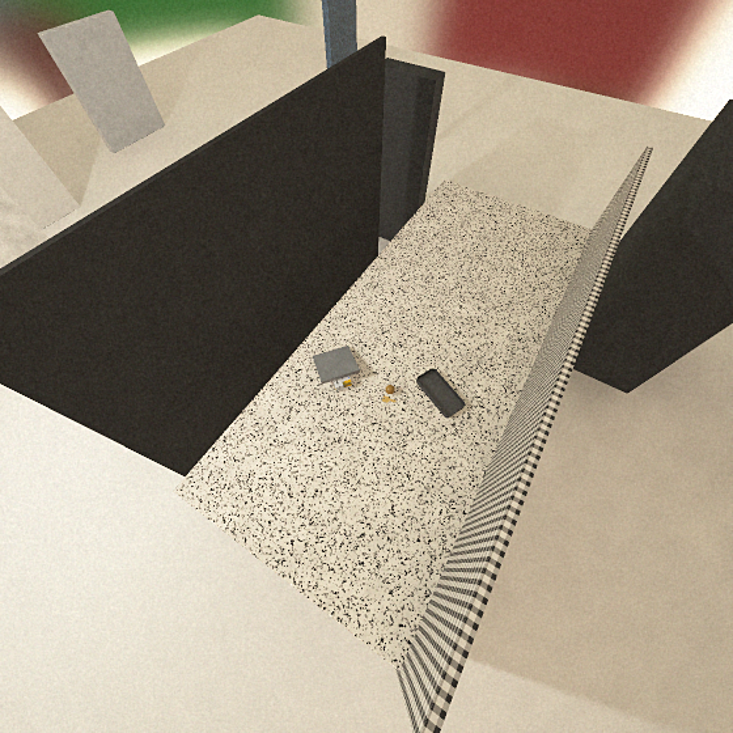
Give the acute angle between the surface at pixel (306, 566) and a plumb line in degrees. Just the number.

90

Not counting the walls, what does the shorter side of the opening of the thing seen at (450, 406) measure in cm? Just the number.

7

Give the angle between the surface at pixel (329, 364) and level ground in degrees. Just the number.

15

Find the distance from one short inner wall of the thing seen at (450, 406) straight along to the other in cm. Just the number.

15

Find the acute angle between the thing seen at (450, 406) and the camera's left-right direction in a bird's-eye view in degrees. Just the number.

57

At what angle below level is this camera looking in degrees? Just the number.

59

